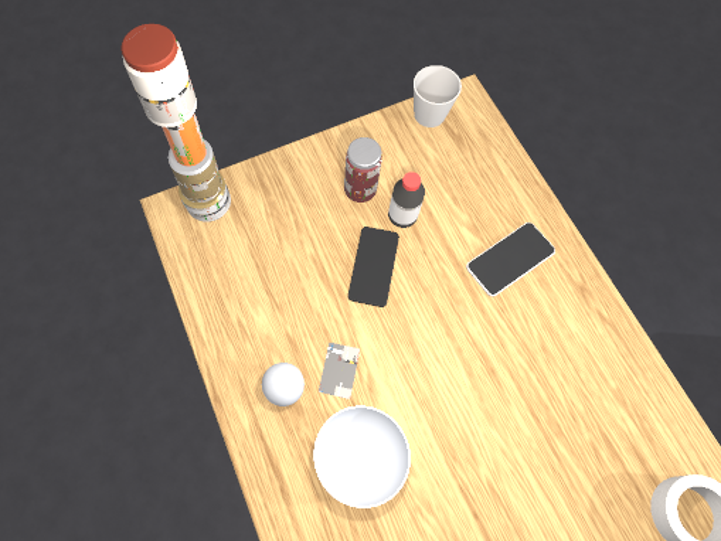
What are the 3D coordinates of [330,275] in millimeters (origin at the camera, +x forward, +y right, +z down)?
(1163, -55, 8)

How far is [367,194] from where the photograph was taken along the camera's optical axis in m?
1.183

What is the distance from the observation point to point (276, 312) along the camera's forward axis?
1.134 meters

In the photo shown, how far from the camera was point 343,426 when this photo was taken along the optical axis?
1.060 m

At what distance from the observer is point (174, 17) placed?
8.142ft

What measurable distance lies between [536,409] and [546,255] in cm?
27.2

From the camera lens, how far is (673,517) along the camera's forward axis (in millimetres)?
1014

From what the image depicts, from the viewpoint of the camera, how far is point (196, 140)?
96.7cm

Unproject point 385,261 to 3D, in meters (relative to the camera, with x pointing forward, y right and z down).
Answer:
(1.169, 0.044, -0.018)

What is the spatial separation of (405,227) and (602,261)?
1.236m

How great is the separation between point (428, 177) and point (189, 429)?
1.159 m

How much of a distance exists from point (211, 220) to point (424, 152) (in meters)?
0.431

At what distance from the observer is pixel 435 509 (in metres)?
1.042

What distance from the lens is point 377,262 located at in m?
1.168

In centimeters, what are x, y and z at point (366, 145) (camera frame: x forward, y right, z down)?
(109.7, 0.9, -21.5)

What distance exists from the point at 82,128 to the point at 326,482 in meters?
1.813

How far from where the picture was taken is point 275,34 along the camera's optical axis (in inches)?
97.41

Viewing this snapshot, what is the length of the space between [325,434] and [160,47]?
2.057 feet
